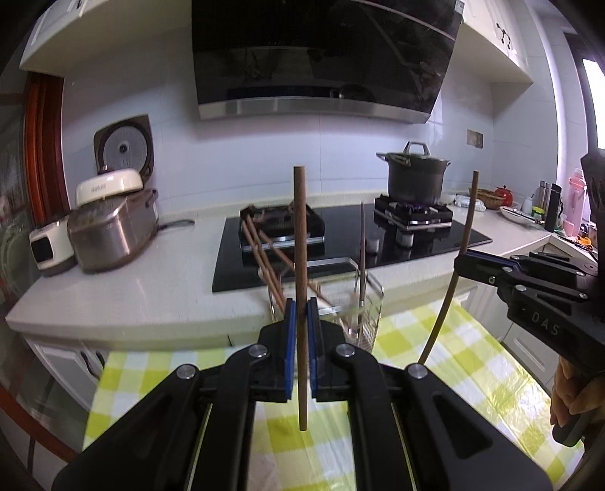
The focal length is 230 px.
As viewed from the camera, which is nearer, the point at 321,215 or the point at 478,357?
the point at 478,357

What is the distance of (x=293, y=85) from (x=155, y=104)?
520 millimetres

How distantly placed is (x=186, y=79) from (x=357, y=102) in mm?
638

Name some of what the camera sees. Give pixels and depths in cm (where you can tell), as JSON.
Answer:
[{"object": "white counter", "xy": [151, 287], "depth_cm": 42.2}, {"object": "yellow-and-white checked tablecloth", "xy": [473, 363], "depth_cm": 31.3}, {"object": "brown wooden chopstick", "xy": [300, 234], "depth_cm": 11.7}, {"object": "wire utensil rack", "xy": [363, 302]}, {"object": "dark pot", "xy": [416, 178], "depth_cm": 60.9}, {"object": "black hob", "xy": [416, 242], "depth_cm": 57.1}]

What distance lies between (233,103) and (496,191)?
1.44 meters

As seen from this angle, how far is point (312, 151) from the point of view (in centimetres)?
85.4

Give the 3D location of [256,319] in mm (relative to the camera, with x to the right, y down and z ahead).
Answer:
(-73, 114, 360)

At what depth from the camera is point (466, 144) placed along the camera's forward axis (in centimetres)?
98.8

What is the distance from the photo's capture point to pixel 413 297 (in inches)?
17.75

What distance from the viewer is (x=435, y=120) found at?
89.8cm

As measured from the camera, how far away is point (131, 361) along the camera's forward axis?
0.34 metres

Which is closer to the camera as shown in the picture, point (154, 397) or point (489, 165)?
point (154, 397)

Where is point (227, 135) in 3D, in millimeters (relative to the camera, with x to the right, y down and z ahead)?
(-272, -417, 754)

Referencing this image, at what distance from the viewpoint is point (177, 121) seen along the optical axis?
0.68m

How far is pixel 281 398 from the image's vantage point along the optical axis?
0.06m

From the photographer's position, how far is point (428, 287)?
433 mm

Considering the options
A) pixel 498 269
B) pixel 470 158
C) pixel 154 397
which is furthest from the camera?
pixel 470 158

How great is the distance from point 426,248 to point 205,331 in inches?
20.88
